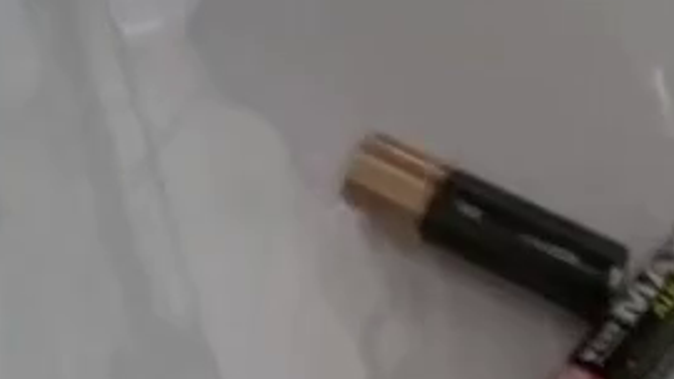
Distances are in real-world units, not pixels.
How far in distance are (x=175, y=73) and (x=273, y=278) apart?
0.176ft

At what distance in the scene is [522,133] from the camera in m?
0.152

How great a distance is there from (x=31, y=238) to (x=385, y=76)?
73 millimetres

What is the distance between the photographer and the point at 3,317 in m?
0.159

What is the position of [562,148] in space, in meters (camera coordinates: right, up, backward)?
(0.042, 0.008, -0.148)

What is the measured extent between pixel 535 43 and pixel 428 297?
5.8 cm

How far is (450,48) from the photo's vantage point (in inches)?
6.56

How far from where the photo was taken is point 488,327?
0.134 metres

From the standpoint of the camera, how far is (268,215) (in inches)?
6.15

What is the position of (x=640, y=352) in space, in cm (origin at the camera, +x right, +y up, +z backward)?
(4.4, -2.4, -11.2)

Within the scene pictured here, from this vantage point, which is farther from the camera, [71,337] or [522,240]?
[71,337]

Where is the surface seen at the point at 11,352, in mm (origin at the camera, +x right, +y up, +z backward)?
(-56, -29, -154)

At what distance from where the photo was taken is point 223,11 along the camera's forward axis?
186 millimetres

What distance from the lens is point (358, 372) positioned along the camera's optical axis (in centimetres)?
13.6

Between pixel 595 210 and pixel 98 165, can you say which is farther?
pixel 98 165

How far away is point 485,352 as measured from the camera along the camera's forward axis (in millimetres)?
131

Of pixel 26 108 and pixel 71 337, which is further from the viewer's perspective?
pixel 26 108

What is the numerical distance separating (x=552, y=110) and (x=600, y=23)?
2.3 centimetres

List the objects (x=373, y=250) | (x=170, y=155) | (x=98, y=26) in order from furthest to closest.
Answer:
(x=98, y=26)
(x=170, y=155)
(x=373, y=250)

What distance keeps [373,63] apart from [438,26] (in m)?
0.016

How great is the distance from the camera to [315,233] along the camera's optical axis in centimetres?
15.2

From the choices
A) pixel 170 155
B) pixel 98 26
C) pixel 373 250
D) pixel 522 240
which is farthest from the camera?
pixel 98 26
